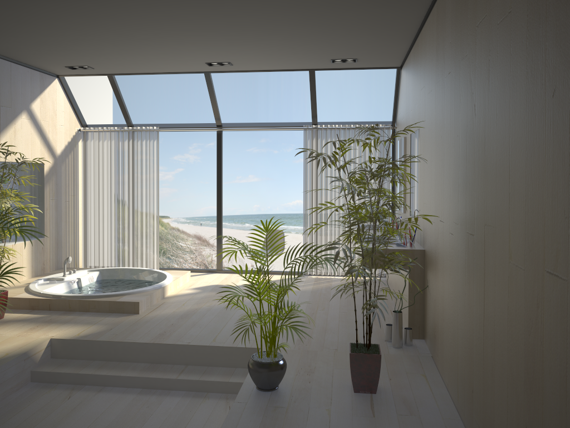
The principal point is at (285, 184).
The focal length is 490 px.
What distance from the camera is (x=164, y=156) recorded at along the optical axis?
16639mm

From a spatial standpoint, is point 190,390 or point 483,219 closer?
point 483,219

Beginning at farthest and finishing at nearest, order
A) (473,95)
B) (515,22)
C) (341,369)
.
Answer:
(341,369) > (473,95) > (515,22)

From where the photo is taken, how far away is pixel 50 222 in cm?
654

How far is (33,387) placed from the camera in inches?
152

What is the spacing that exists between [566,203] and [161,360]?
138 inches

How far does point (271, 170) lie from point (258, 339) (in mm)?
13239

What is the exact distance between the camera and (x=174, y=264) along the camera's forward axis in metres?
16.8

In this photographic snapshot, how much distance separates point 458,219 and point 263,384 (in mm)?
1613

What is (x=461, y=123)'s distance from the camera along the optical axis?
2.89 m

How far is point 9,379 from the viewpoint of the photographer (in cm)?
372

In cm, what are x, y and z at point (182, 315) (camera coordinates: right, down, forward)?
(-102, 131, 494)

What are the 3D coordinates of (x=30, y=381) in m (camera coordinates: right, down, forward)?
(-2.05, 1.59, 3.97)

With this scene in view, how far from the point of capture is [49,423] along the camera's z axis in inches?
130

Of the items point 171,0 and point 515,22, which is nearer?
point 515,22

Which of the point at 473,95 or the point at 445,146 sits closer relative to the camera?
the point at 473,95

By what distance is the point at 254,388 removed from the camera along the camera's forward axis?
326 centimetres

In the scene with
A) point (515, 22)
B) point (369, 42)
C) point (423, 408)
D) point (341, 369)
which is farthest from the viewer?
point (369, 42)

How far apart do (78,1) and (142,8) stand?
0.48 m

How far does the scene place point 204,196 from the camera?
673 inches

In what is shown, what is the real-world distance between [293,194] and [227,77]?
4663 millimetres

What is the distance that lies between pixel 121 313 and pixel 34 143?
2.63 metres

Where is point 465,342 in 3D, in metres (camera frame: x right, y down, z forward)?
(1.01, 0.89, 2.77)
